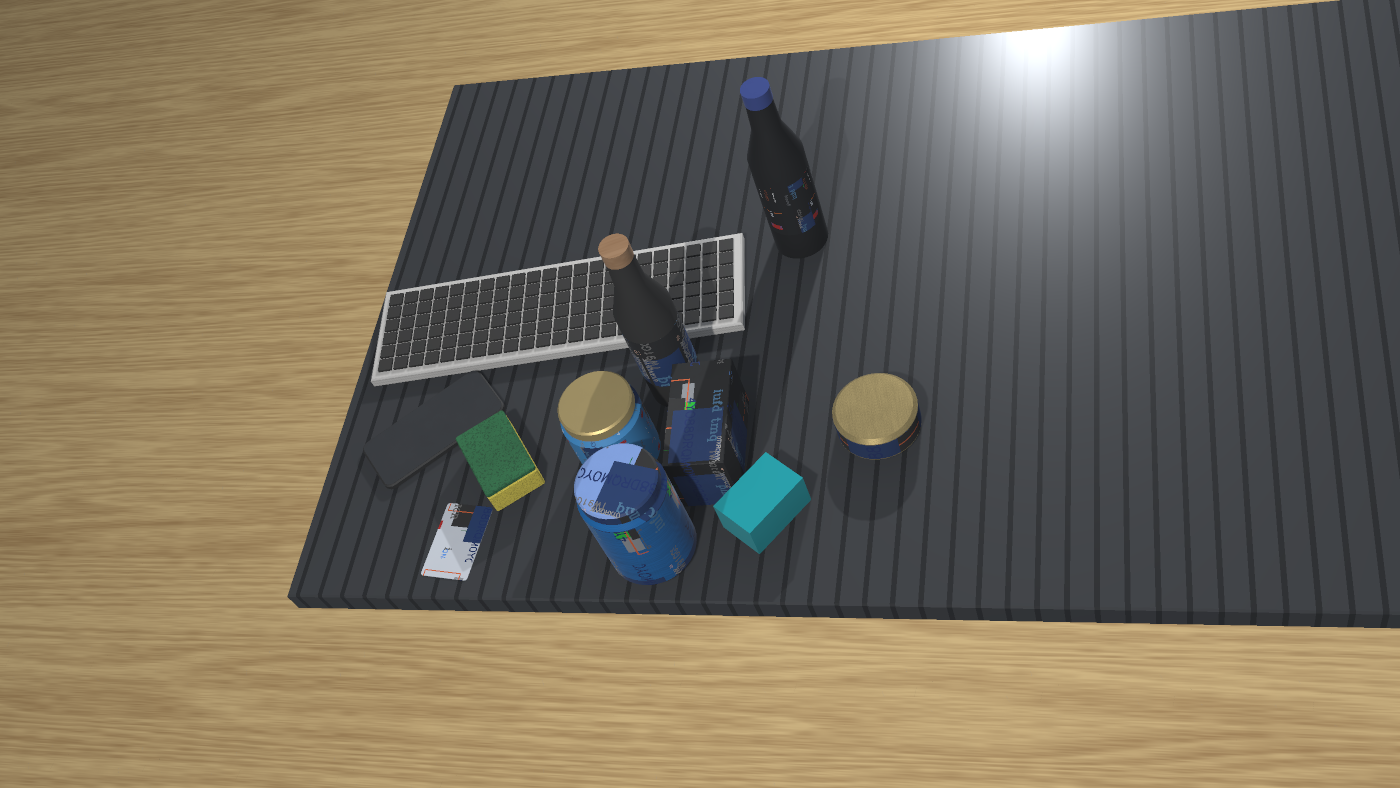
hey which is further back, the jar at column 635, row 514 or the keyboard
the keyboard
Please check if the bottle at column 782, row 175's width goes beyond 0.3 feet. Yes or no?
no
Give me the range from the camera to the bottle at column 782, row 175. I need it in feet.
5 feet
width check, the block at column 762, row 502 vs 0.5 feet: is it wider
Yes or no?
no
